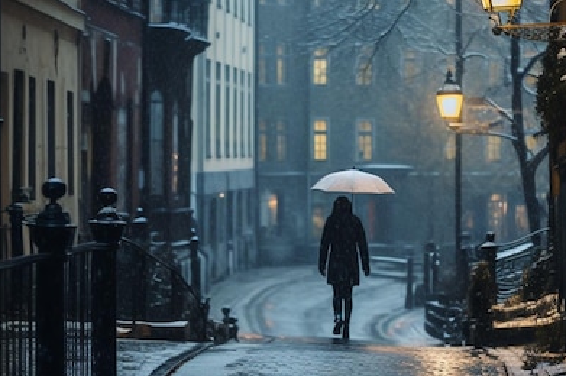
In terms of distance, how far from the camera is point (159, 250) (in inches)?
1188

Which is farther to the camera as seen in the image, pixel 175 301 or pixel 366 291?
pixel 366 291

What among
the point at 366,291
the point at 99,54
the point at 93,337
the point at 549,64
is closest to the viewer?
the point at 93,337

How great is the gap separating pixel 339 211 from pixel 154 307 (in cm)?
680

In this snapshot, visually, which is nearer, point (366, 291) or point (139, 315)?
point (139, 315)

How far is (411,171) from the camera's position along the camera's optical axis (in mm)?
78107

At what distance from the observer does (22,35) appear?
25.8m

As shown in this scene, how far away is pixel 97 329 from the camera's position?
37.4 feet

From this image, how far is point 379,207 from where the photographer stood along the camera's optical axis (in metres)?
77.1

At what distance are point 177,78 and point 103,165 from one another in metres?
8.27

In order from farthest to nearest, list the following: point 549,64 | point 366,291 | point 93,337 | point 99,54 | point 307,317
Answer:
point 366,291 > point 307,317 > point 99,54 > point 549,64 > point 93,337

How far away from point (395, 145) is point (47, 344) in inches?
2748

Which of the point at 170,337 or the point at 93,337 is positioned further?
the point at 170,337

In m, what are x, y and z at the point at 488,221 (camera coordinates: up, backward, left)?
(-1.49, -76.86, -8.96)

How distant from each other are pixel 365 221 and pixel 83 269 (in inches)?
2625

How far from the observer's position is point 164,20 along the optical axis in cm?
3979

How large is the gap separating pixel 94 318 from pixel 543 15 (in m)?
29.2

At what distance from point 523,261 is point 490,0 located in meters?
15.4

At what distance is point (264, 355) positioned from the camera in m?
16.1

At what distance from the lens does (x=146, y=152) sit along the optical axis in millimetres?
38862

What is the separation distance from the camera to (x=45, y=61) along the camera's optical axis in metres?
27.7

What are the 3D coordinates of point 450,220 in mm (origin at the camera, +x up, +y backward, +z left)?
(-1413, -76415, -7269)

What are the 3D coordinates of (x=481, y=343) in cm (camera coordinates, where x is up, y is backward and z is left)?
(-176, -1992, -224)
